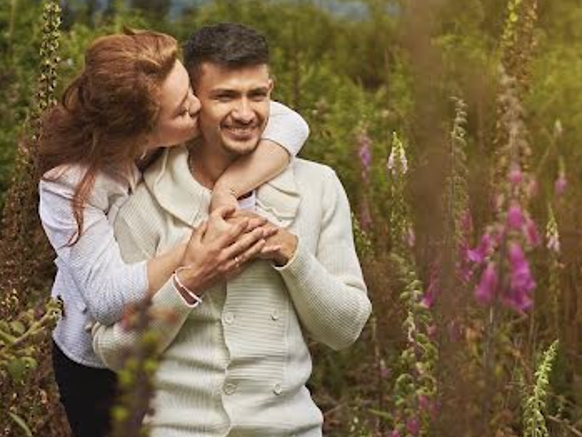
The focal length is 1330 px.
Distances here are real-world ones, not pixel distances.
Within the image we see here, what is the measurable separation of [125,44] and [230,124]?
0.30m

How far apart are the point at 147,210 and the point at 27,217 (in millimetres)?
313

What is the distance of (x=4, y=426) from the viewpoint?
10.5ft

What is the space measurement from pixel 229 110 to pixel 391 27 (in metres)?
18.0

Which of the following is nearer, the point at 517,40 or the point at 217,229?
the point at 517,40

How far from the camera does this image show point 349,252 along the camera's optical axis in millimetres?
3169

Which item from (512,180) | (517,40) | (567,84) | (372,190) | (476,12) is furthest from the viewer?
(476,12)

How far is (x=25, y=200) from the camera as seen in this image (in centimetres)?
314

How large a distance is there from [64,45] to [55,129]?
617 cm

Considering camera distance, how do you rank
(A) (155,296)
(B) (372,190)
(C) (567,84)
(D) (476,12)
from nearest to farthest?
(A) (155,296) < (B) (372,190) < (C) (567,84) < (D) (476,12)

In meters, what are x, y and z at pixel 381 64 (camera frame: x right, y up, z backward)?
(1.32, 2.27, -19.74)

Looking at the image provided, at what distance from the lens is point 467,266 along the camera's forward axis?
84.6 inches

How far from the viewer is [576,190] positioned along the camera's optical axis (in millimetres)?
7355

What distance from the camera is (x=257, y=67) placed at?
121 inches

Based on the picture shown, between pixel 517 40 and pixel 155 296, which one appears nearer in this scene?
pixel 517 40

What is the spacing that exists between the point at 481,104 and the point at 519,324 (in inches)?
132

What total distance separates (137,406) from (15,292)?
1.85m

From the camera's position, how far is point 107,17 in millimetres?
13043

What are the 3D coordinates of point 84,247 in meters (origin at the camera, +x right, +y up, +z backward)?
(-0.46, -0.06, -2.94)

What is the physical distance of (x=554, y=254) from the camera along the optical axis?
5109 millimetres

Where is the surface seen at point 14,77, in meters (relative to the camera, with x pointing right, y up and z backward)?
(-1.79, 0.91, -8.53)

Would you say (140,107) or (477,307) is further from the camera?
(140,107)

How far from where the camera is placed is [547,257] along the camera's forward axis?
554 centimetres
